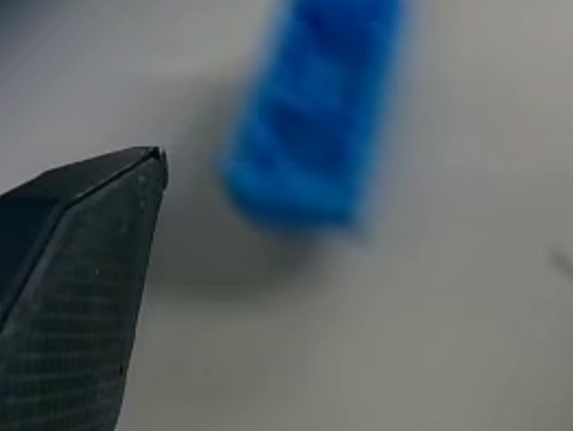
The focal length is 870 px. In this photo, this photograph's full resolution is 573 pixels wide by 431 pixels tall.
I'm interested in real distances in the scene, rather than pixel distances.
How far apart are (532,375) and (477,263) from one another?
15mm

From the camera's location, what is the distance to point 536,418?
0.320ft

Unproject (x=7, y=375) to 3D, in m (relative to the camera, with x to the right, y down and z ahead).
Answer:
(-0.020, 0.011, 0.065)

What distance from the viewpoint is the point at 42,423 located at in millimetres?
71

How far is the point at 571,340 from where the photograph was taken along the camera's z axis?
0.101 meters

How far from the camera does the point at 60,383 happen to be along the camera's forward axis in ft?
0.242

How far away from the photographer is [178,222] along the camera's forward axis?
0.112 m

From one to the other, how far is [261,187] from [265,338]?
0.018 m

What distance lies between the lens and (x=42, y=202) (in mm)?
78

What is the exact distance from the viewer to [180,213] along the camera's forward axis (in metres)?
0.113

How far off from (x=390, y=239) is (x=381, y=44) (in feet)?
0.080

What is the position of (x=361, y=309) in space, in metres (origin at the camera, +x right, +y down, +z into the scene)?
(0.009, 0.011, 0.105)

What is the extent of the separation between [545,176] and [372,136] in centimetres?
2.3

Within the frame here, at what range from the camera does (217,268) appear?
10.9cm

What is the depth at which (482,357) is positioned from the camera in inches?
3.99

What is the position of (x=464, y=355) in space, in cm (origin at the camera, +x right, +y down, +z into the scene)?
(2.1, 1.6, 10.2)
